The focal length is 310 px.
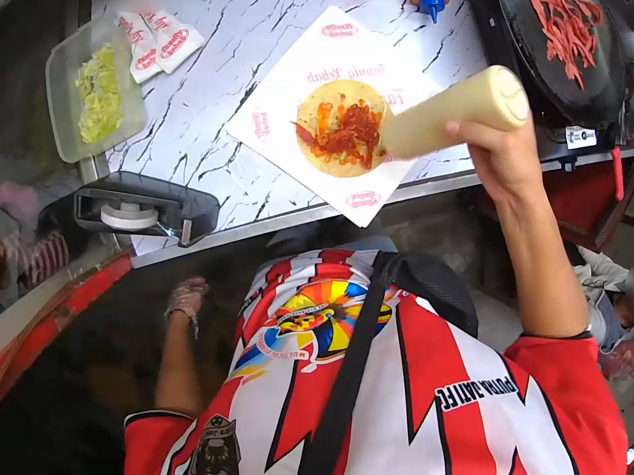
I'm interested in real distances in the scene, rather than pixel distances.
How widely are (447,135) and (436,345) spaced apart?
0.199m

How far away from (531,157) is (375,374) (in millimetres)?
244

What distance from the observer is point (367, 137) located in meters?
0.424

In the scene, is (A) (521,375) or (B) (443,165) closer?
(A) (521,375)

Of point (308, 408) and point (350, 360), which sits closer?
point (308, 408)

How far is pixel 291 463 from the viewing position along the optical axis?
0.179 m

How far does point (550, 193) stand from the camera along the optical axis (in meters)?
0.752

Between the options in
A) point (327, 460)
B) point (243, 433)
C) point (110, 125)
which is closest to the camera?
point (327, 460)

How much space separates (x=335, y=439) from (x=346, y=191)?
34.0 cm

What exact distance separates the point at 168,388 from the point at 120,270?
0.661 ft

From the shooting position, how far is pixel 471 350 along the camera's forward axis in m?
0.262

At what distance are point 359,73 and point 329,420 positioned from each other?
1.423 ft

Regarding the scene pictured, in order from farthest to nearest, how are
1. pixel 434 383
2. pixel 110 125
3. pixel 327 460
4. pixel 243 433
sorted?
pixel 110 125, pixel 434 383, pixel 243 433, pixel 327 460

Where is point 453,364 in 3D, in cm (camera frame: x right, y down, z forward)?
(12.3, 11.4, 24.3)

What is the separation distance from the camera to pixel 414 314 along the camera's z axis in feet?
1.070

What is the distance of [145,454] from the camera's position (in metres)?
0.243

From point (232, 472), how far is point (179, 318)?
464mm

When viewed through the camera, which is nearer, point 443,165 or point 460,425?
point 460,425

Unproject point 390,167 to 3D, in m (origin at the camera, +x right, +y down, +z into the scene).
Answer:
(0.109, -0.105, 0.446)

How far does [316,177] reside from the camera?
0.444 meters

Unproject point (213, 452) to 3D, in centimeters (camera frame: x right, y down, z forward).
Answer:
(-8.4, 16.8, 19.1)

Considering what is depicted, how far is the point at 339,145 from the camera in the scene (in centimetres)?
42.5

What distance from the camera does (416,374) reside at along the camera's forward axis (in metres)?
0.235
